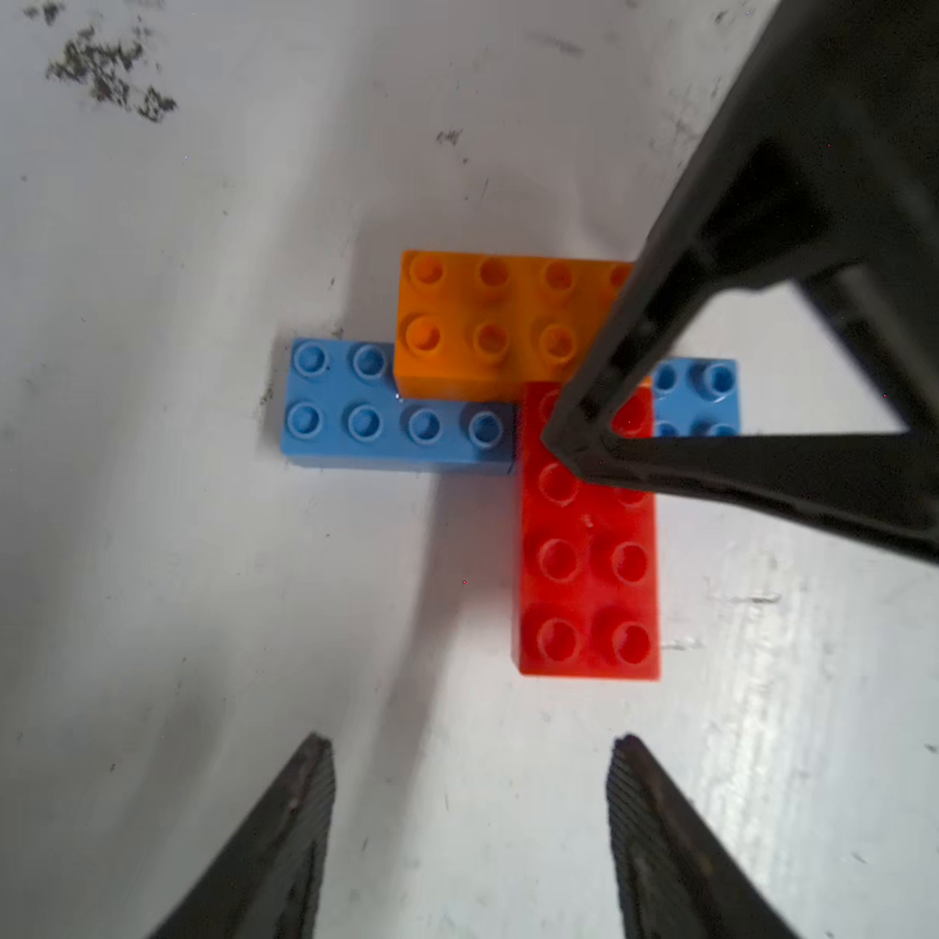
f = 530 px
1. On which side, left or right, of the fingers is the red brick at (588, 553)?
Right
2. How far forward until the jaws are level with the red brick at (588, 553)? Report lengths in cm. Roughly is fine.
4 cm
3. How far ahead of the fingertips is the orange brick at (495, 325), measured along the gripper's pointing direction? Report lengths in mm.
65 mm
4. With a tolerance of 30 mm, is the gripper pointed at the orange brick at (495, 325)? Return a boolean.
False
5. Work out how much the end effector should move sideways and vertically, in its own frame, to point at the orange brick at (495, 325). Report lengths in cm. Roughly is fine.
Right 1 cm, up 6 cm
